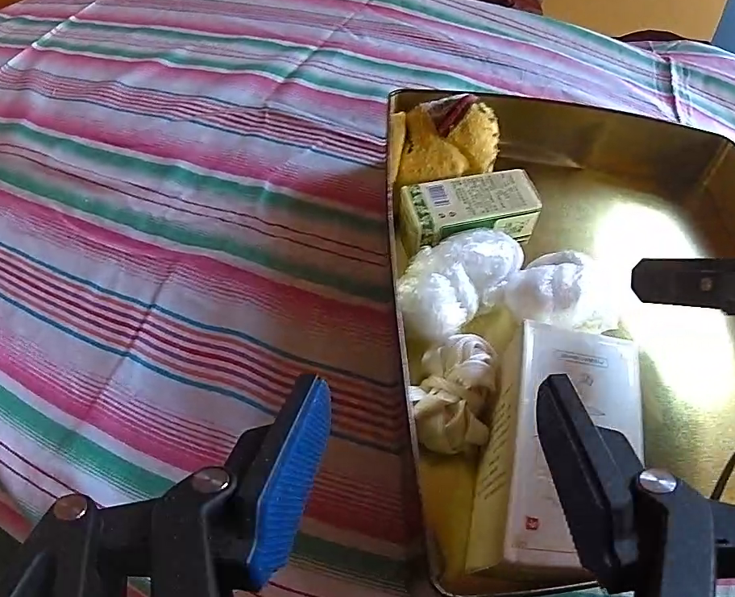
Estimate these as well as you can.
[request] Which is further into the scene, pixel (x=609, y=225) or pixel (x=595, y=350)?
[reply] Probably pixel (x=609, y=225).
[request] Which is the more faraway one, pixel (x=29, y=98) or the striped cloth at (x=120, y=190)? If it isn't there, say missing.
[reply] Pixel (x=29, y=98) is deeper.
